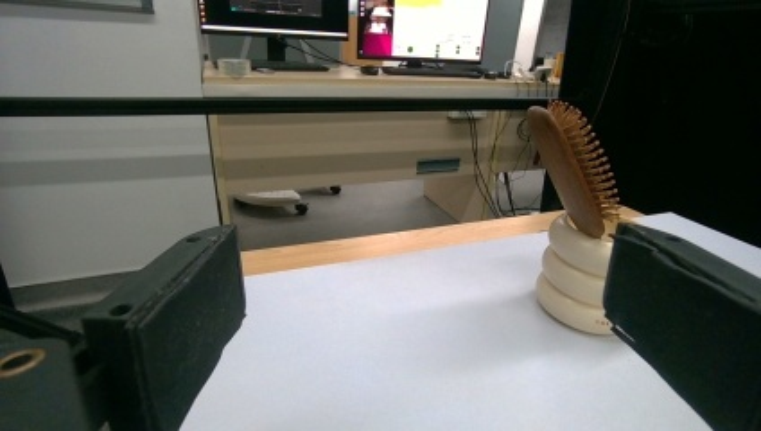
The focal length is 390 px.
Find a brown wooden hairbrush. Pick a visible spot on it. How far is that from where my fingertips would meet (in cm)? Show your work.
Where the fingertips would meet: pixel (414, 241), depth ≈ 11.4 cm
Brown wooden hairbrush: pixel (575, 160), depth ≈ 31.9 cm
Forward = object depth − fingertip depth = 31.9 − 11.4 = 20.5 cm
Right of the fingertips ≈ 15.0 cm
Down from the fingertips ≈ -5.3 cm
Total distance = √(forward² + right² + down²) = √(20.5² + 15.0² + (-5.3)²) = 25.9 cm
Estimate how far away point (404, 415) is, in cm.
28.9
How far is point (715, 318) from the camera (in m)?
0.066
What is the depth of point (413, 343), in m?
0.359
